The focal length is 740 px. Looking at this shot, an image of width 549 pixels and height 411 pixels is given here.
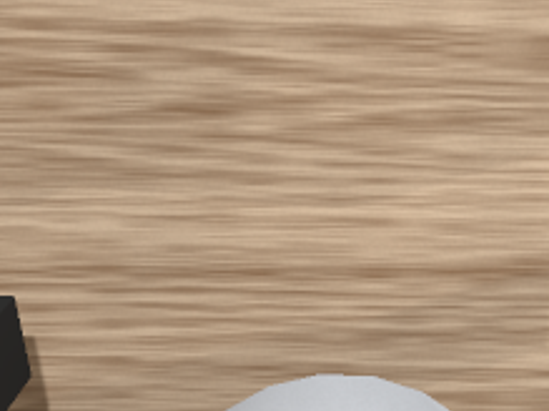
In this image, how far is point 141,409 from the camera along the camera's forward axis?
0.15 m

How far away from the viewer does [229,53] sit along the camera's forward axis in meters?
0.12

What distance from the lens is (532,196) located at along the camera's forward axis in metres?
0.12

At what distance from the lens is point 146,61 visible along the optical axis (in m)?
0.12

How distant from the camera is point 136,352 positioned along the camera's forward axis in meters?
0.14

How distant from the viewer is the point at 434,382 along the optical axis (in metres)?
0.14

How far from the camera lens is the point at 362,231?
0.13 metres

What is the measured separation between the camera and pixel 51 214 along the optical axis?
0.14 metres

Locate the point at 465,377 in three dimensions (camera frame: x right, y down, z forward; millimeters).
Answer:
(37, 33, 140)

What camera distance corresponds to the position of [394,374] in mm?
141
